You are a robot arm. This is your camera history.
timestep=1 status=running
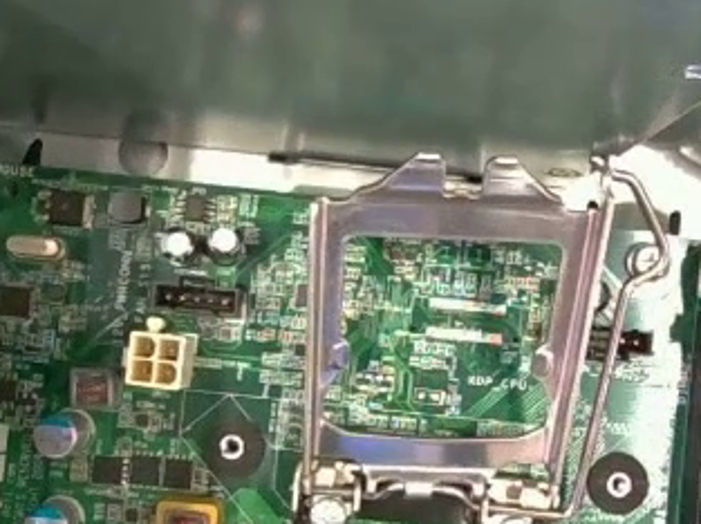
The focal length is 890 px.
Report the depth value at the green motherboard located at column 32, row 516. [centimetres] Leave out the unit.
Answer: 15.6
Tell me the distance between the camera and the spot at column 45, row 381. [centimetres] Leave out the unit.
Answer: 16.7
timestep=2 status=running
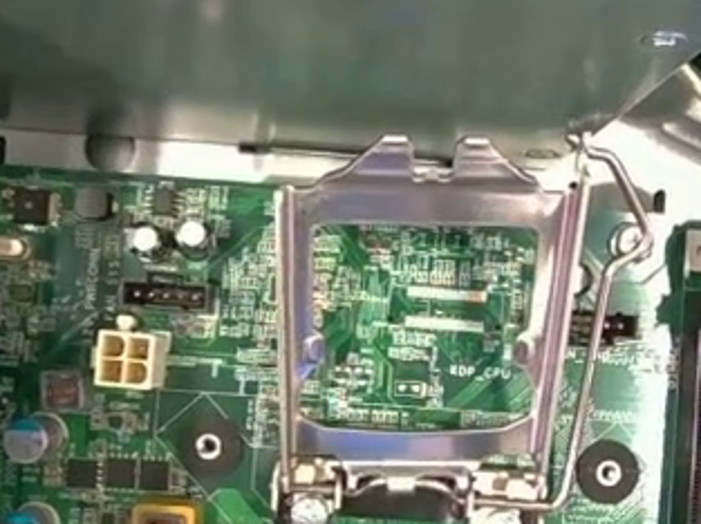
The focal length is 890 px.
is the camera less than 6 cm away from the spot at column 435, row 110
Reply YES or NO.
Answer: NO.
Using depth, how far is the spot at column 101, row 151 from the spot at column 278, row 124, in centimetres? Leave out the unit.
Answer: 4.0
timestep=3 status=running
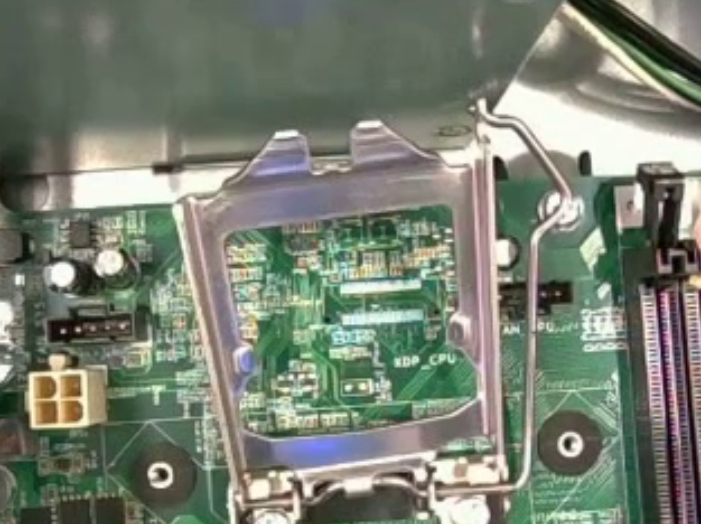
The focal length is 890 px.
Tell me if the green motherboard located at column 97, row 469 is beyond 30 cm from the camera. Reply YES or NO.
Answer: NO.
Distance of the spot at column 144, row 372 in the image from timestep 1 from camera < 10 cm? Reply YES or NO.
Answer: NO.
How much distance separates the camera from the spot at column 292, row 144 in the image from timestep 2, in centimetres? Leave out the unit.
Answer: 16.8
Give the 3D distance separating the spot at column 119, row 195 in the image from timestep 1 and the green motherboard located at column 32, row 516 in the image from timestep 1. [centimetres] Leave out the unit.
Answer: 6.0
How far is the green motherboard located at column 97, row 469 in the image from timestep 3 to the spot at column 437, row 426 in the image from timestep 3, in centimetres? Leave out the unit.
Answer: 6.1
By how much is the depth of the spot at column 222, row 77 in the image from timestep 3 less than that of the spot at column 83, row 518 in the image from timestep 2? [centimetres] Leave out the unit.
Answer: 3.8
